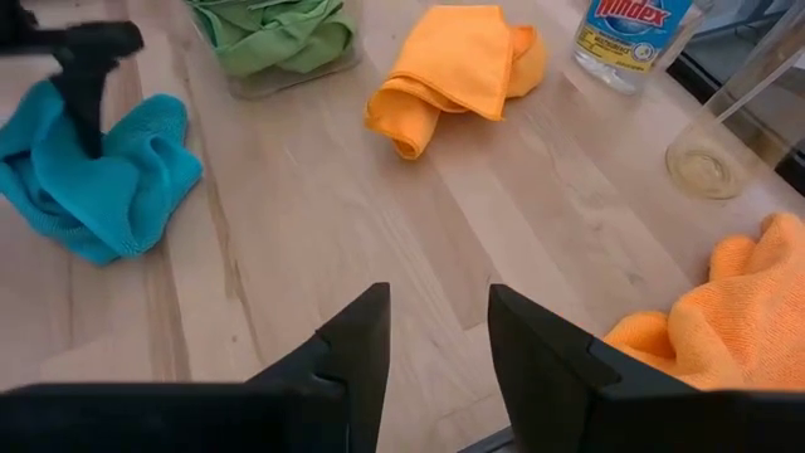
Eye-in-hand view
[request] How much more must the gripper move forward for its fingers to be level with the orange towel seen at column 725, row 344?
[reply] About 118 mm along the axis.
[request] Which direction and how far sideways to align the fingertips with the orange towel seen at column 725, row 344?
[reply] Something like 192 mm right.
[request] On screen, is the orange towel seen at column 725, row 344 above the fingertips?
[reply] No.
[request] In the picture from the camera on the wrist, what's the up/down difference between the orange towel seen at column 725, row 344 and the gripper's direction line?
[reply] Moving 102 mm down aligns it.
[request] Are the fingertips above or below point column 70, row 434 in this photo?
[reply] The fingertips appear above point column 70, row 434 in the photo.
